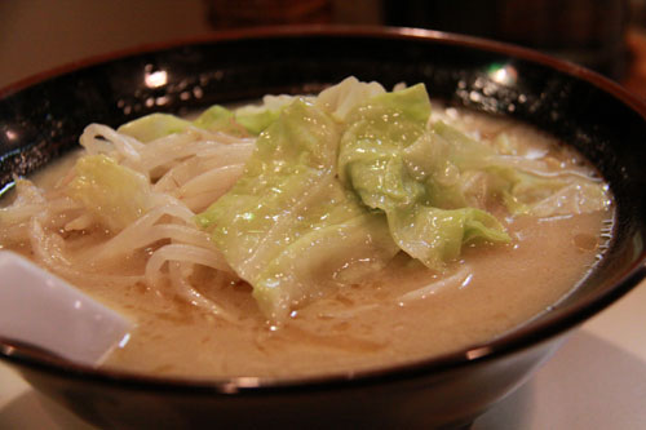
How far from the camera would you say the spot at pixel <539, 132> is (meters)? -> 0.416 meters.
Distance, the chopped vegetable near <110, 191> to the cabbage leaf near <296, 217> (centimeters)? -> 6.4 centimeters.
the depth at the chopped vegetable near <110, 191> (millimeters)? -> 348 millimeters.
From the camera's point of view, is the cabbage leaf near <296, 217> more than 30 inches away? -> No.
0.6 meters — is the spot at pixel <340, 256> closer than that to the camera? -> Yes.
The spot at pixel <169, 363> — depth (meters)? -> 0.294 meters.
